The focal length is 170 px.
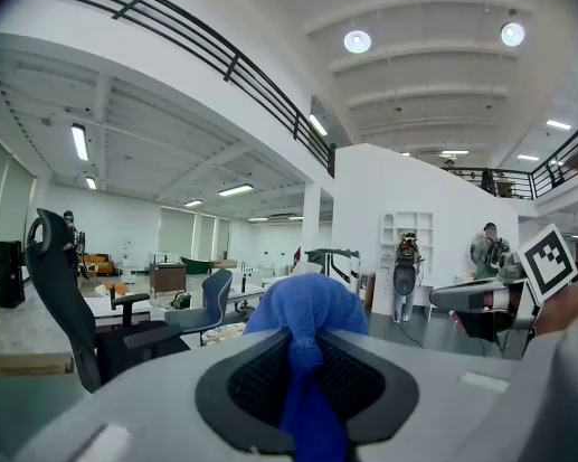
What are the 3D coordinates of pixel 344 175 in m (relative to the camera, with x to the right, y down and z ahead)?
(1.311, -1.349, 3.845)

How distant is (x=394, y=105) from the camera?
14.379 feet

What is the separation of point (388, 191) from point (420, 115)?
166.56 inches

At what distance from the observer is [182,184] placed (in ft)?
12.20

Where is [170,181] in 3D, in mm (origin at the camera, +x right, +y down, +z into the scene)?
(-3215, -1388, 4089)

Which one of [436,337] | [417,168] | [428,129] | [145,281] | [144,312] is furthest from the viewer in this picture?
[428,129]

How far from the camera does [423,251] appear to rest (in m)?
2.55

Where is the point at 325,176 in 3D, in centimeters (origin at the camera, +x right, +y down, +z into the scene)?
(79.4, -120.9, 360.0)

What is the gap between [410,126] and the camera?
200.23 inches

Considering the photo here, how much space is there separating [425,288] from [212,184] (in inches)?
212.55

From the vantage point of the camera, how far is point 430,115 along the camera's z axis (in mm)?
4174

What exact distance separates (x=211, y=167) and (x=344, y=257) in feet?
9.28

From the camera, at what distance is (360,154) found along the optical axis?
3714mm

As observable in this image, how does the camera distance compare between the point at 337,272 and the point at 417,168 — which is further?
the point at 417,168

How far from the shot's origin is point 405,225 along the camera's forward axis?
283.0 centimetres

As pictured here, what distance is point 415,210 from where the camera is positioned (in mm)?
2764

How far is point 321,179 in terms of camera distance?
11.203 ft

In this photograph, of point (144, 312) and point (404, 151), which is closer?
point (144, 312)

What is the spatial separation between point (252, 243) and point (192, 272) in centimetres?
249.0

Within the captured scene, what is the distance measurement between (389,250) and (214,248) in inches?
210.70

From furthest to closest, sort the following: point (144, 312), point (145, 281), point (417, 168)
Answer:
point (145, 281), point (417, 168), point (144, 312)

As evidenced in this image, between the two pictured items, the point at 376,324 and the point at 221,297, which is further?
the point at 376,324

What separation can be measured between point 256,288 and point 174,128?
2570 millimetres
